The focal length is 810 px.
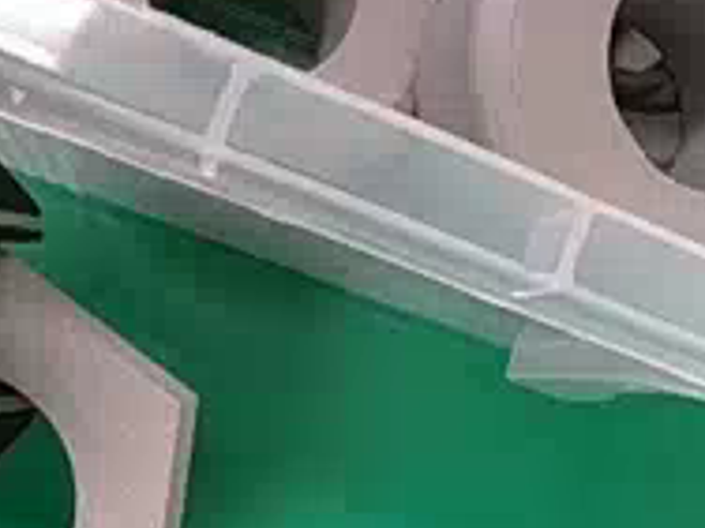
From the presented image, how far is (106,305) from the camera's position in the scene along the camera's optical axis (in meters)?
0.23

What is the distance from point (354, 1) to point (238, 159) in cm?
11.3

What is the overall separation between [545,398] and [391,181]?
0.17 metres

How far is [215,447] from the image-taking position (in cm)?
23.2

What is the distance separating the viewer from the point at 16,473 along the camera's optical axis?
0.22 m

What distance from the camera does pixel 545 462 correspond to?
0.25 meters

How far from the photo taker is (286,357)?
0.24 meters

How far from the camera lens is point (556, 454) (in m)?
0.25

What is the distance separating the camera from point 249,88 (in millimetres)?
100

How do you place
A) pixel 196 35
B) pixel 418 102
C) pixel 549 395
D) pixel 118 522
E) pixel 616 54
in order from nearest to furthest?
pixel 196 35
pixel 118 522
pixel 418 102
pixel 616 54
pixel 549 395

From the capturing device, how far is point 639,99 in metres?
0.21

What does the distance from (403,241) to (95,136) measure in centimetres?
4.3

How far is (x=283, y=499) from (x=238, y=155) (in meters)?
0.16

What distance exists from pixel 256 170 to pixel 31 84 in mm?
29

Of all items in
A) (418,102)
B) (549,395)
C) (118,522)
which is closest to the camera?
(118,522)

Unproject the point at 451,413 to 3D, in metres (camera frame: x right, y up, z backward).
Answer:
(0.031, -0.046, -0.248)

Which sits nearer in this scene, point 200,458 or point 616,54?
point 616,54

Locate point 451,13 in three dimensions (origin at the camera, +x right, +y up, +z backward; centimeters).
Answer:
(2.1, 5.3, -17.3)

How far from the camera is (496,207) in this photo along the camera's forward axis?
106 millimetres

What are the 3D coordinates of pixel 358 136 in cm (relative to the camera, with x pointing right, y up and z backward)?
(0.1, 1.6, -10.2)

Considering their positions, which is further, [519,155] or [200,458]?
[200,458]

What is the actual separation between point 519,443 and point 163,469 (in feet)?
0.45
